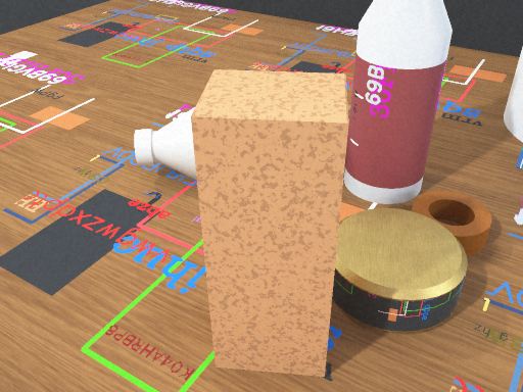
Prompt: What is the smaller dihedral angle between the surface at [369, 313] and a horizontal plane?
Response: 90 degrees

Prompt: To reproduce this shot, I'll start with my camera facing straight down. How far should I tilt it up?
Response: 55 degrees

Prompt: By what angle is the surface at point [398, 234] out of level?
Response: 0 degrees

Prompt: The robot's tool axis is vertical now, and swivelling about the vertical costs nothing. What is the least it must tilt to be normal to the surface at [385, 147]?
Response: 90 degrees

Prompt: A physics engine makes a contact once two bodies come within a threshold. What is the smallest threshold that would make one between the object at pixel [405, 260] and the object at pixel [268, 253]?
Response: 0.007m

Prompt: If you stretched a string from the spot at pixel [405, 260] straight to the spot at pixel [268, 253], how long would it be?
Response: 0.110m

